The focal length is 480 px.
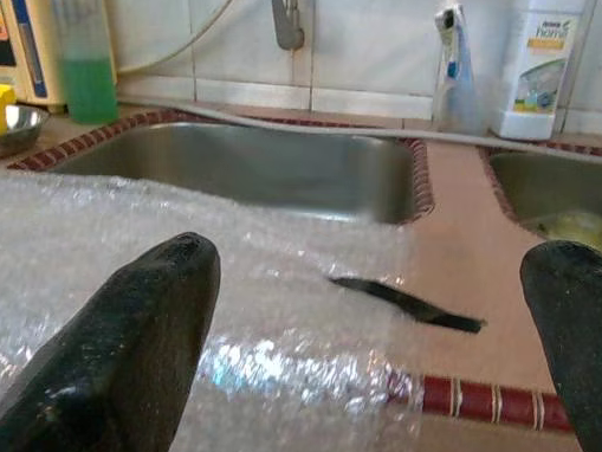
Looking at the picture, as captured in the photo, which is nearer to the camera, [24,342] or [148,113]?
[24,342]

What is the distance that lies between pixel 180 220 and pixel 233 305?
9.6 cm

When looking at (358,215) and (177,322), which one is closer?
(177,322)

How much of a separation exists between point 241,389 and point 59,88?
560 millimetres

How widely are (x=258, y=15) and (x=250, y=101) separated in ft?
0.418

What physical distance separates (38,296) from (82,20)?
44.8cm

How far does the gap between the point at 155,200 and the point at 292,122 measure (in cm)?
37.5

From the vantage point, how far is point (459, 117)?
23.74 inches

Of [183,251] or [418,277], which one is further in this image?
[418,277]

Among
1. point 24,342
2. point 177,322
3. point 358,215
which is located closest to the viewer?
point 177,322

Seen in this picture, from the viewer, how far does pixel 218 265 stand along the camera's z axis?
0.331ft

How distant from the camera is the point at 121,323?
6.6 centimetres

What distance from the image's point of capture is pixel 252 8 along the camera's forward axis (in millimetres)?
709

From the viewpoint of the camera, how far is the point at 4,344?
0.813 ft

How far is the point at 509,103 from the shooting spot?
2.007 ft

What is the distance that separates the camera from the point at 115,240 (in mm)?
307

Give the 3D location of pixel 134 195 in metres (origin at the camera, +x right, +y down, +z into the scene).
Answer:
(-0.125, -0.023, 0.363)

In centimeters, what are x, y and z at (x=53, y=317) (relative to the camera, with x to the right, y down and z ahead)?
(-12.7, 4.7, 25.0)

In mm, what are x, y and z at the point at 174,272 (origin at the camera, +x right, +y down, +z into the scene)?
(-21, 8, 80)

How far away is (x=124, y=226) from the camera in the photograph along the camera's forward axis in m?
0.323

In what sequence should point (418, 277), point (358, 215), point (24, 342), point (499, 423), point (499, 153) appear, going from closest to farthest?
point (499, 423) → point (24, 342) → point (418, 277) → point (499, 153) → point (358, 215)

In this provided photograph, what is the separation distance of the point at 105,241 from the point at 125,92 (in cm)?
57.3

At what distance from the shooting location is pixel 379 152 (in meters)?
0.650
